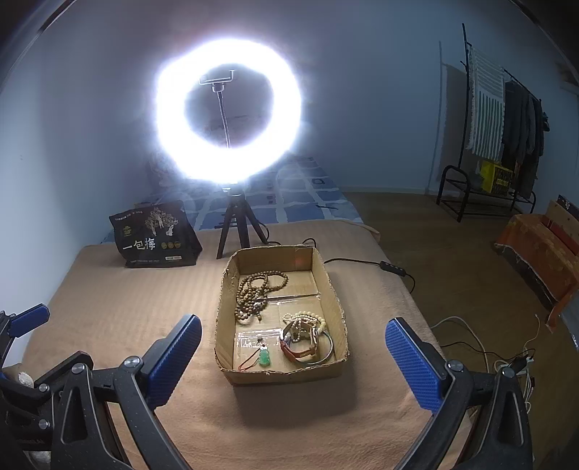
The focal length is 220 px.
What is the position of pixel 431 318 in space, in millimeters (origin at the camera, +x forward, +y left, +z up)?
(717, -547, -263)

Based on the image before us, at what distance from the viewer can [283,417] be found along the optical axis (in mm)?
236

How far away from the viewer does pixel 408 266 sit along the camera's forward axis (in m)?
0.993

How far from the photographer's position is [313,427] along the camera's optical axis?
0.221 m

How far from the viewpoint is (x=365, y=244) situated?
570 millimetres

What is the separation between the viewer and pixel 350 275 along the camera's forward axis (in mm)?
468

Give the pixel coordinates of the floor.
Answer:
(495, 325)

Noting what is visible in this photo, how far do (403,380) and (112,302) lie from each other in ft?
2.013

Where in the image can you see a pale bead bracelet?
(308, 320)

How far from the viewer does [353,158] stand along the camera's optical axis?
1.641 meters

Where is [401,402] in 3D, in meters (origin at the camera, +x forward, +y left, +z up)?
(0.236, -0.157, -0.217)

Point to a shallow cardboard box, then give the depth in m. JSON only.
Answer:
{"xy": [329, 286], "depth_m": 0.358}

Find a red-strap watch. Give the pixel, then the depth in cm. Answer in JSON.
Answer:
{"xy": [299, 349], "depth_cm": 31.9}

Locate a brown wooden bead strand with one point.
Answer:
(255, 293)

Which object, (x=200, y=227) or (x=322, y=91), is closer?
(x=200, y=227)

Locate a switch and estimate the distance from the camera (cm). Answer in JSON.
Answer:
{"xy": [391, 266], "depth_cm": 48.4}

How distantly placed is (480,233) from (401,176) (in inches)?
33.94

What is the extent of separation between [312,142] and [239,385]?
65.21 inches

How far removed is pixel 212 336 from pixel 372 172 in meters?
1.790

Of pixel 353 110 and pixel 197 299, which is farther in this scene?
pixel 353 110

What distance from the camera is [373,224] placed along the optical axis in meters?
1.336

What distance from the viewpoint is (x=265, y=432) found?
0.709 feet
